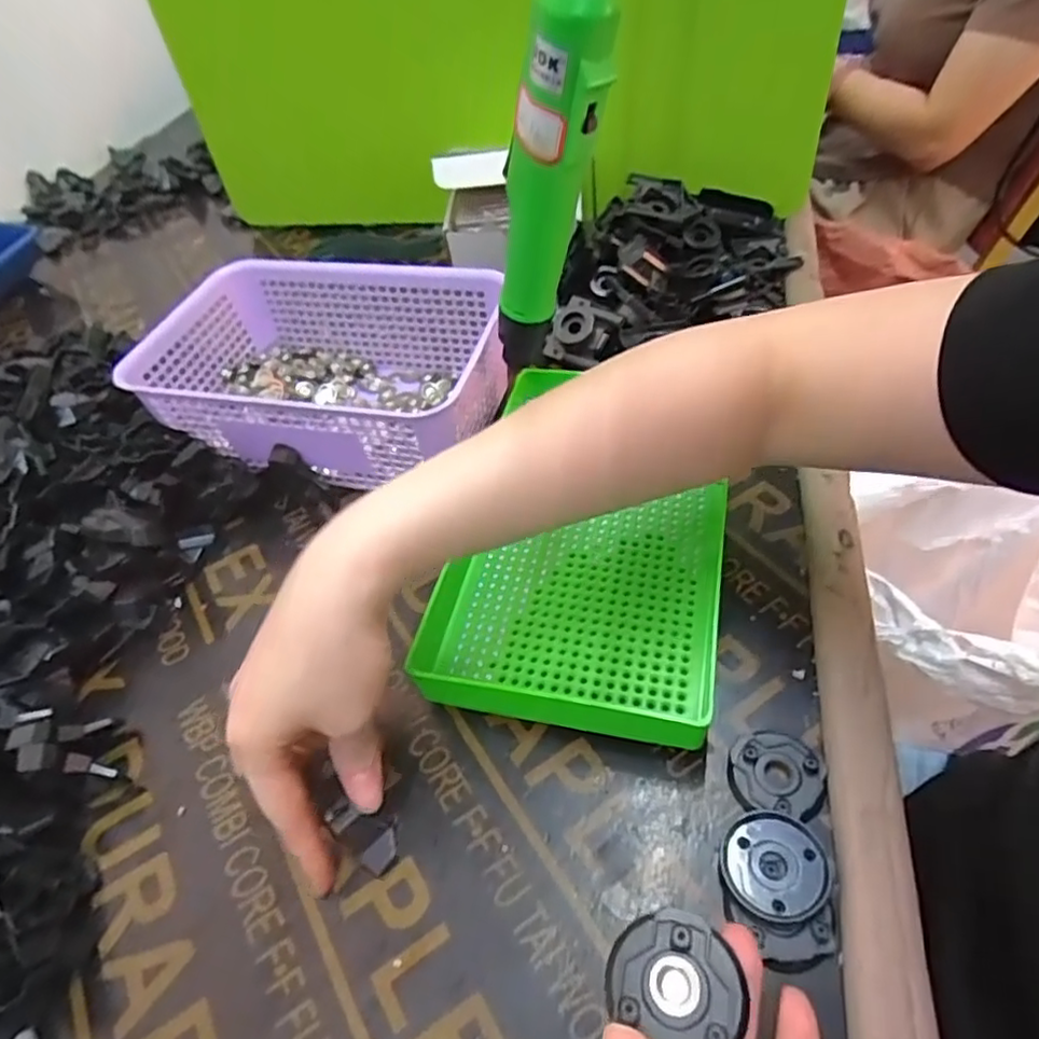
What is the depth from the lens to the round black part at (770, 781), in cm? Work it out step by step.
Edge pixels: (727, 776), (826, 776)
True size across the line of sight ~ 4.6 cm
Apparent size = 826 - 727 = 99 px
Focal length ~ 680 px
Distance from the camera = focal length * true size / apparent size = 680 * 4.6 / 99 = 31.6 cm
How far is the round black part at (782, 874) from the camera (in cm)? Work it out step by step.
Edge pixels: (774, 812), (774, 924)
True size across the line of sight ~ 4.7 cm
Apparent size = 924 - 812 = 112 px
Distance from the camera = focal length * true size / apparent size = 680 * 4.7 / 112 = 28.5 cm
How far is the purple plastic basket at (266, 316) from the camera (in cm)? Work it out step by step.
Edge pixels: (114, 369), (505, 384)
True size across the line of sight ~ 27.5 cm
Apparent size = sqrt((505 - 114)**2 + (384 - 369)**2) = 391 px
Distance from the camera = focal length * true size / apparent size = 680 * 27.5 / 391 = 47.8 cm
